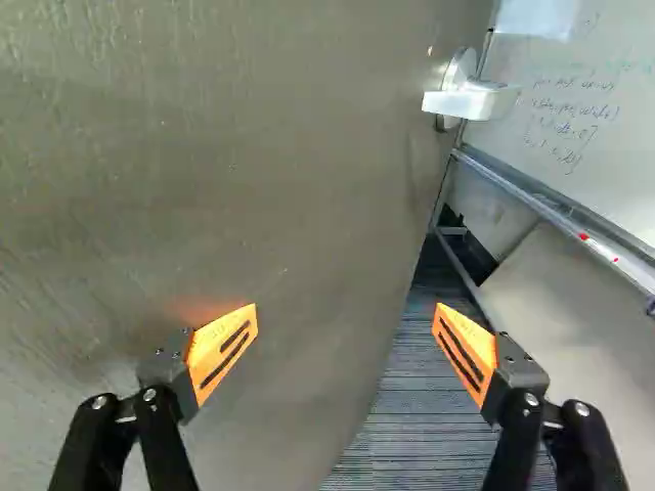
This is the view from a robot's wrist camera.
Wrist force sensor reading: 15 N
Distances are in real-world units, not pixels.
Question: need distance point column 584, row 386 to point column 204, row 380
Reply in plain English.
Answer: Straight line: 121.3cm.

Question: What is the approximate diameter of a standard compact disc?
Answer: A standard compact disc is approximately 12 centimetres in diameter.

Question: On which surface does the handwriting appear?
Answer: On the whiteboard

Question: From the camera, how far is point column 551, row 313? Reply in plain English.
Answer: Its depth is about 97.4cm.

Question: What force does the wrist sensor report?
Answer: The wrist sensor reports a force of 15 N.

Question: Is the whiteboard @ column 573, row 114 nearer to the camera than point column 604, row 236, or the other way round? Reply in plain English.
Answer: Point column 604, row 236 sits closer.

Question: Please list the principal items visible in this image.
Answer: Orange-tipped gripper fingers, grey door-like panel, metal handle, whiteboard, striped floor

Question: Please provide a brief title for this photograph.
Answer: Robot Gripper Near a Door

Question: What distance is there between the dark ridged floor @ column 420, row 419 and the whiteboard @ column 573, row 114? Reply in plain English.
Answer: Around 118.0cm, point to point.

